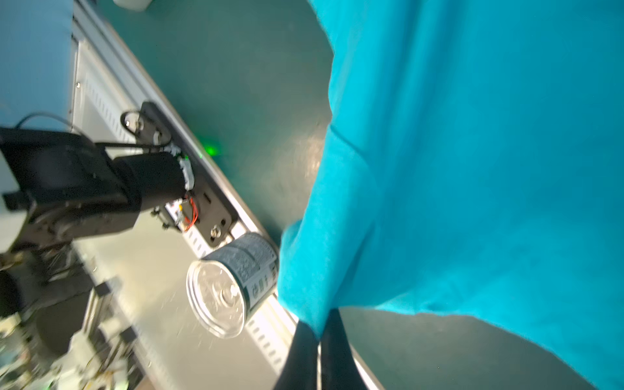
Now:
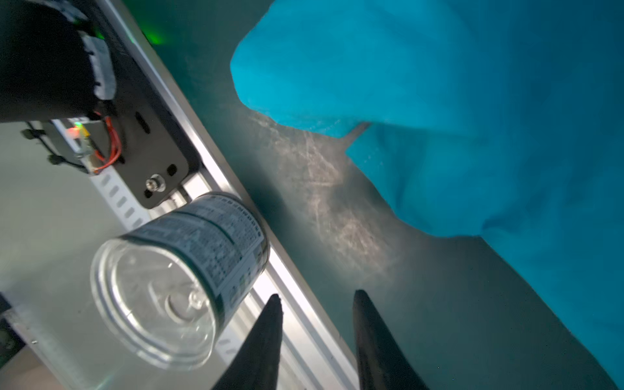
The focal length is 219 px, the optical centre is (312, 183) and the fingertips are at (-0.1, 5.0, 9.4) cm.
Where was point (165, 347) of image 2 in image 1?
[222, 326]
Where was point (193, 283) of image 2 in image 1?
[232, 281]
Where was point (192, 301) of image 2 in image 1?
[232, 292]
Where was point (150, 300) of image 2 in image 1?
[214, 296]
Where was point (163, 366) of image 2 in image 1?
[221, 337]
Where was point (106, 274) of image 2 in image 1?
[193, 282]
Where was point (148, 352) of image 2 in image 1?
[214, 329]
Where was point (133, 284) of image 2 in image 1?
[205, 287]
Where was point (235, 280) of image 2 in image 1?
[255, 281]
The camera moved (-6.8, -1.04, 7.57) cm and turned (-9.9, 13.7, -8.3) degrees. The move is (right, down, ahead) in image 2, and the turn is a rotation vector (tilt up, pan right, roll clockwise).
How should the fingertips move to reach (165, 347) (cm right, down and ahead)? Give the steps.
In image 1: (222, 326)
Lens distortion: small
With the camera's turn undone = (222, 326) rotated by (9.9, -13.7, 8.3) degrees = (146, 275)
Shift in y = 275 − 347 = -72 px
Pixels from centre = 275 − 183 = 92 px
Depth = (focal length × move down − pixels from centre × move ahead) / shift = (219 × (-1.04) − 92 × 7.57) / (-72) = (-227.76 − 696.44) / (-72) = -924.2 / (-72) = 12.8 cm
Right of the camera ≈ -8.6 cm
Down from the camera ≈ 9.0 cm
Offset = (right, down, depth) − fingertips = (-8.6, 9.0, 12.8) − (-0.1, 5.0, 9.4) = (-8.5, 4.0, 3.4) cm
Would closing now pinch that exact spot? no
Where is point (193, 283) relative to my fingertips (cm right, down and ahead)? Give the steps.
In image 1: (232, 281)
Lens distortion: small, but non-square pixels can throw off triangulation
Depth by eye ≈ 10.4 cm
Right of the camera ≈ -5.7 cm
Down from the camera ≈ 4.4 cm
Offset = (right, down, depth) − fingertips = (-5.7, 4.4, 10.4) − (-0.1, 5.0, 9.4) = (-5.6, -0.6, 1.0) cm
Would closing now pinch that exact spot? no
